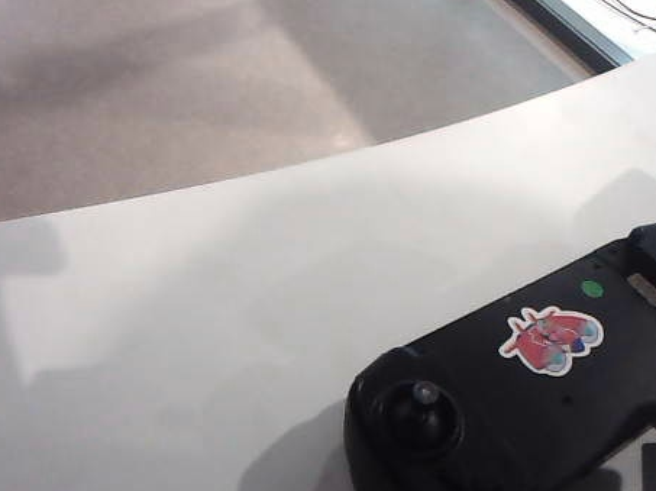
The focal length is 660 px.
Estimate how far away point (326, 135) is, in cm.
143.3
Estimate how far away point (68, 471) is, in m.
0.24
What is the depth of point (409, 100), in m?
1.56
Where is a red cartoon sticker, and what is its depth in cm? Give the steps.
Location: (552, 341)
Endpoints: (510, 328), (589, 352)
Size in pixels = √((589 − 510)² + (352 − 328)²) = 83 px
Physical size ≈ 3.6 cm
Depth = focal length × physical size ÷ size in pixels = 660 × 3.6 ÷ 83 = 28.6 cm
